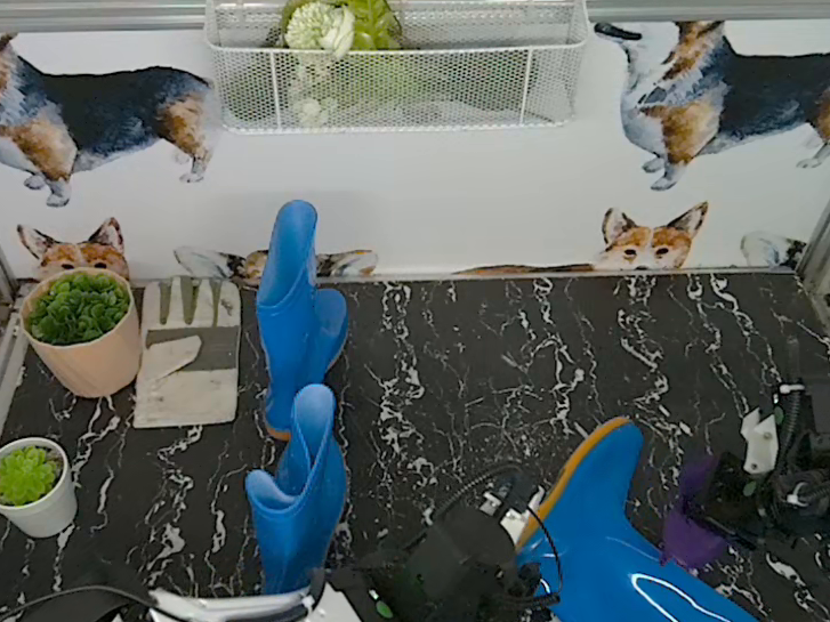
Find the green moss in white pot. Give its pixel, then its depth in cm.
(25, 474), 91.0 cm
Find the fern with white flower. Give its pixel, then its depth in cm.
(349, 6), 83.5 cm
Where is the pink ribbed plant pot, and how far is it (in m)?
(82, 325), 1.043 m
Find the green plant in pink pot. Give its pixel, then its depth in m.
(65, 309), 1.040 m
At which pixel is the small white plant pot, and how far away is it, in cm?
(27, 478), 91.3 cm
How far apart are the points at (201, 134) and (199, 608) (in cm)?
72.7
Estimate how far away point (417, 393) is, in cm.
110.9
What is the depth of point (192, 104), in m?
1.062
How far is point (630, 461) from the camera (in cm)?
98.7
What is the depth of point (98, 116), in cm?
106.5
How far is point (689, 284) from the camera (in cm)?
123.7
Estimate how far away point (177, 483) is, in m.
1.028
